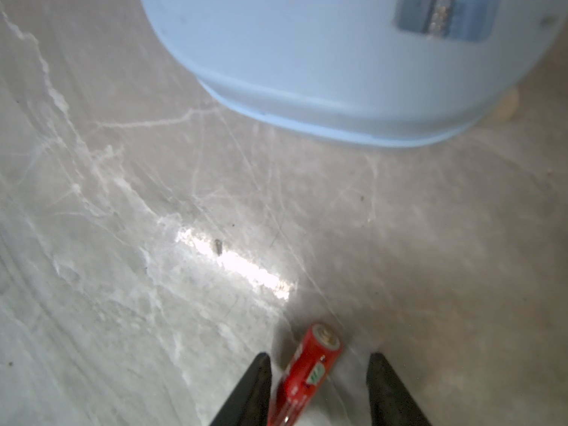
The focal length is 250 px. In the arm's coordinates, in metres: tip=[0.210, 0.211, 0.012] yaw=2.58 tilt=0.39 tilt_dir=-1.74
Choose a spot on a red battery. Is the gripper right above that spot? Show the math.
Red battery: pixel (309, 385)
Going straight down, the gripper lands at: (318, 368)
Offset right in the image ≈ -0.002 m
Offset up in the image ≈ -0.004 m
Image right, in the arm's axes = (cos(yaw), sin(yaw)) = (cos(2.58), sin(2.58)) = (-0.846, 0.533)
Image up, in the arm's axes = (-sin(yaw), cos(yaw)) = (-0.533, -0.846)
Move = offset right * image right + offset up * image up = -0.002 * (-0.846, 0.533) + (-0.004) * (-0.533, -0.846) = (0.004, 0.002) m
Goal = tip + move = (0.210, 0.211) + (0.004, 0.002) = (0.214, 0.213) m
Length of the move = sqrt(0.004^2 + 0.002^2) = 0.004 m
Lined up (within 0.02 m)? 0.004 < 0.02, so yes
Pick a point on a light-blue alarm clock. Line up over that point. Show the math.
Light-blue alarm clock: pixel (348, 68)
Going straight down, the gripper lands at: (318, 368)
Offset right in the image ≈ 0.010 m
Offset up in the image ≈ 0.083 m
Image right, in the arm's axes = (cos(yaw), sin(yaw)) = (cos(2.58), sin(2.58)) = (-0.846, 0.533)
Image up, in the arm's axes = (-sin(yaw), cos(yaw)) = (-0.533, -0.846)
Move = offset right * image right + offset up * image up = 0.010 * (-0.846, 0.533) + 0.083 * (-0.533, -0.846) = (-0.053, -0.065) m
Goal = tip + move = (0.210, 0.211) + (-0.053, -0.065) = (0.157, 0.146) m
Length of the move = sqrt((-0.053)^2 + (-0.065)^2) = 0.084 m
Already lined up (within 0.02 m)? 0.084 >= 0.02, so no
